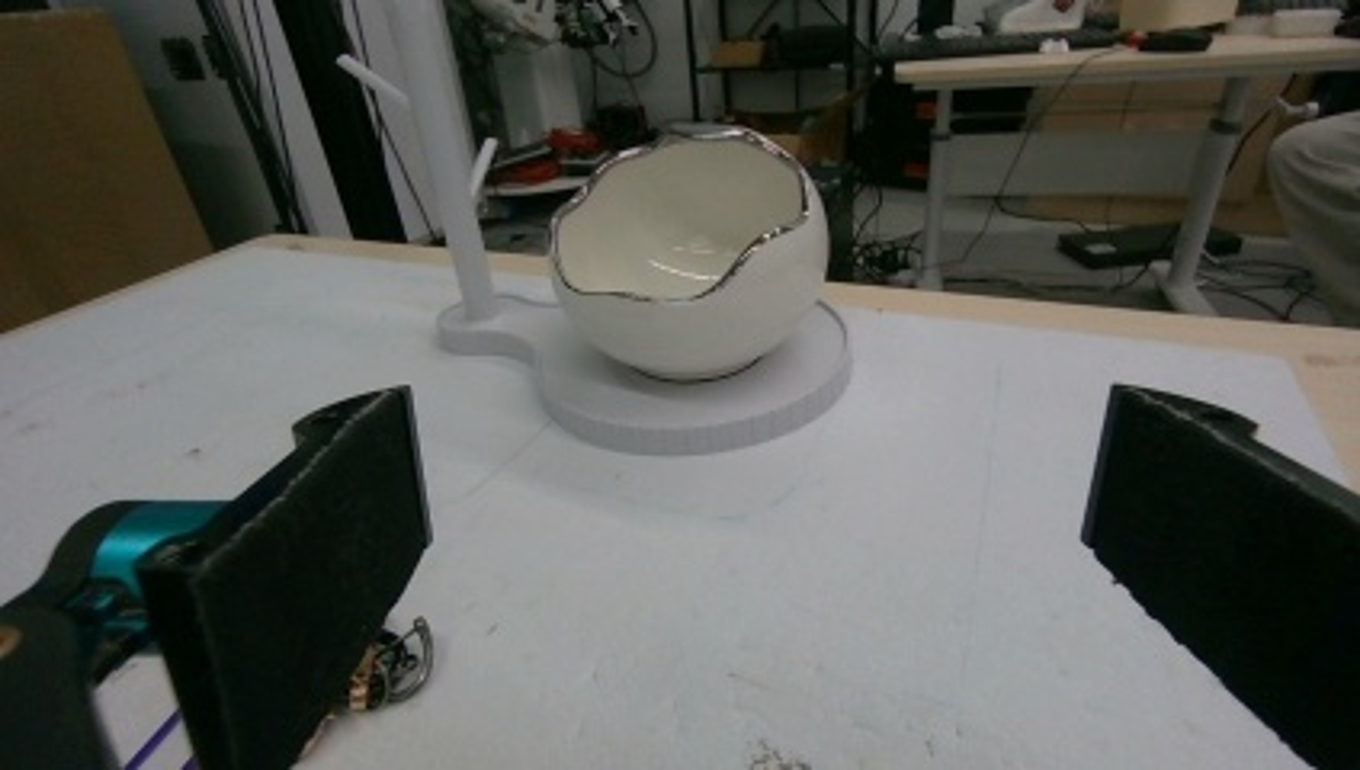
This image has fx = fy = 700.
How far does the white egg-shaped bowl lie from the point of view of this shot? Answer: roughly 0.388 m
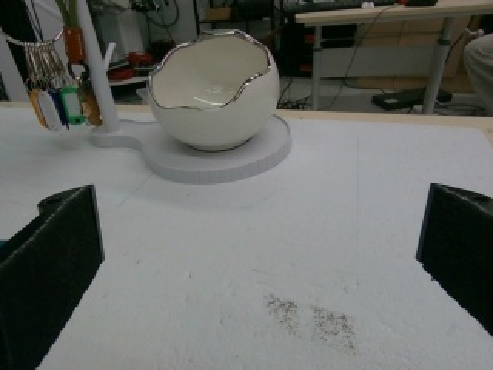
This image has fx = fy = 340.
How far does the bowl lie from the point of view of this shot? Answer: roughly 0.388 m
